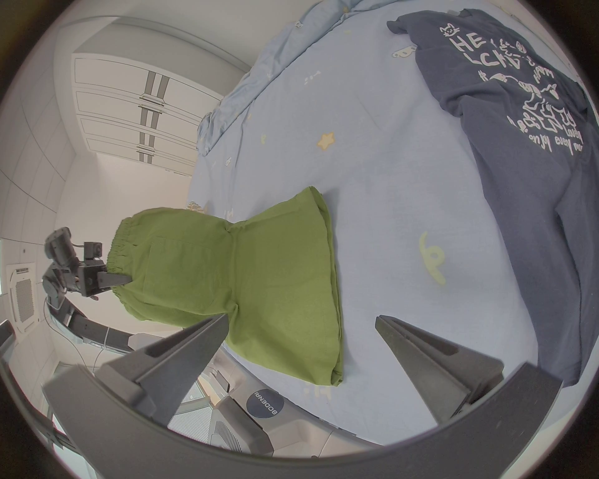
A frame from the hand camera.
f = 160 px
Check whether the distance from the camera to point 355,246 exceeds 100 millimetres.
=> yes
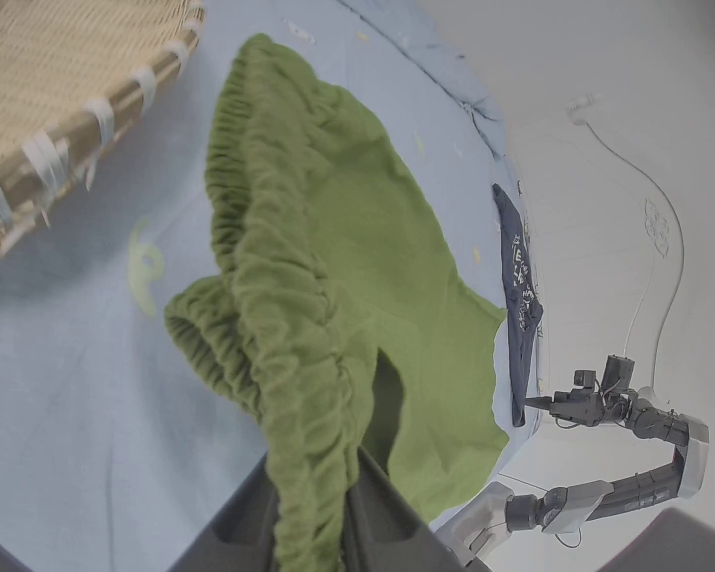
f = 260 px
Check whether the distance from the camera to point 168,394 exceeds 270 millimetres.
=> no
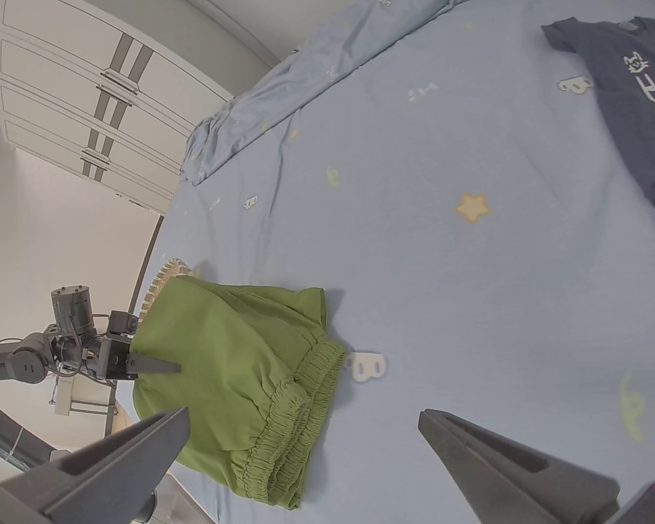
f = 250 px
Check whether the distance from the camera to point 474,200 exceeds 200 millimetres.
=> yes
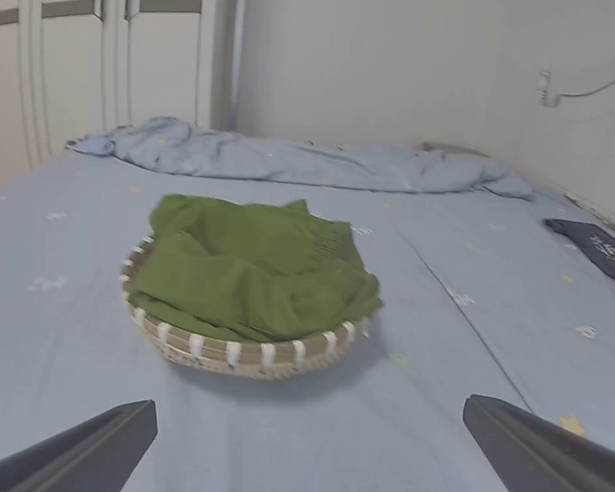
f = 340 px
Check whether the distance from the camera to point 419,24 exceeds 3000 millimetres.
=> no
